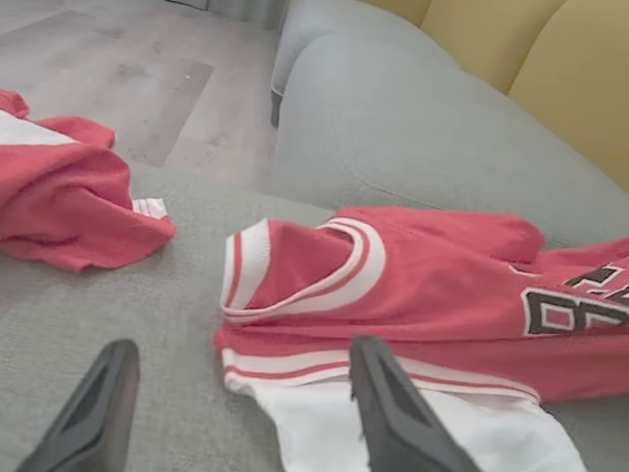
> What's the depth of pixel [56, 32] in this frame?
209.6cm
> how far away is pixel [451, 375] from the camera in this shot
26.9cm
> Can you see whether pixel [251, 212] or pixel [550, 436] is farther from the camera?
pixel [251, 212]
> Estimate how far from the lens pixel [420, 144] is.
79.8cm
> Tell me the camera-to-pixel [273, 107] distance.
196.6cm
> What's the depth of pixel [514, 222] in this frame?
40.6cm
